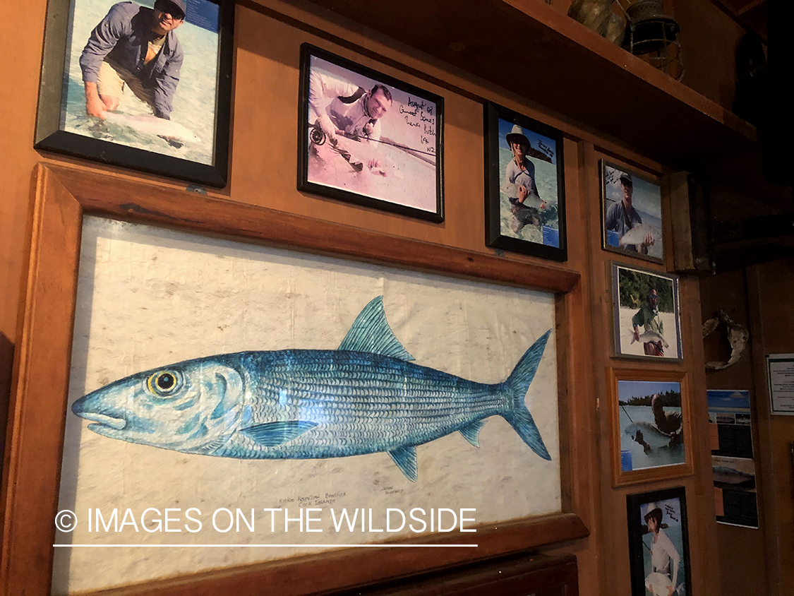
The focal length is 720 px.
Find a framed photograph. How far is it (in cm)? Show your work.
Pixel: (369, 138)
Endpoints: (301, 45), (442, 220)
Span in pixels = √((442 - 301)² + (220 - 45)²) = 225 px
Physical span ≈ 37.6 cm
Distance = focal length · physical span / span in pixels = 720 · 37.6 / 225 = 120.3 cm
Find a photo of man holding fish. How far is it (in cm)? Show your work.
Pixel: (631, 214)
Endpoints: (605, 162), (654, 260)
Span in pixels = √((654 - 605)² + (260 - 162)²) = 110 px
Physical span ≈ 24.8 cm
Distance = focal length · physical span / span in pixels = 720 · 24.8 / 110 = 162.3 cm
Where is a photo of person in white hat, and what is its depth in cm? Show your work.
Pixel: (527, 183)
Endpoints: (519, 125), (535, 241)
Span in pixels = √((535 - 519)² + (241 - 125)²) = 117 px
Physical span ≈ 23.0 cm
Distance = focal length · physical span / span in pixels = 720 · 23.0 / 117 = 141.5 cm
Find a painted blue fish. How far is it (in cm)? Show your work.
Pixel: (310, 400)
Endpoints: (71, 407), (524, 395)
Span in pixels = √((524 - 71)² + (407 - 395)²) = 453 px
Physical span ≈ 67.6 cm
Distance = focal length · physical span / span in pixels = 720 · 67.6 / 453 = 107.4 cm
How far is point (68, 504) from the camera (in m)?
0.90
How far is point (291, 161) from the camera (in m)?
1.12
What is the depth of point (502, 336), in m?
1.33
